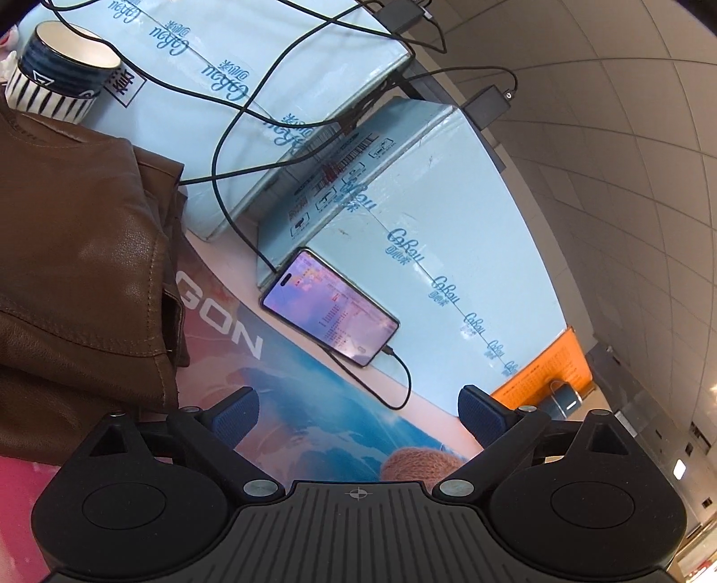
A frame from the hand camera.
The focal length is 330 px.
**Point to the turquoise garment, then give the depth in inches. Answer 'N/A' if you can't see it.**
N/A

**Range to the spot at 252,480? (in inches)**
Depth: 2.5 in.

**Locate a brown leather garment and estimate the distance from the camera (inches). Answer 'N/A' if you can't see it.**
81,269, 4.2 in

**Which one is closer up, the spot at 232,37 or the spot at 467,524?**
The spot at 467,524 is nearer.

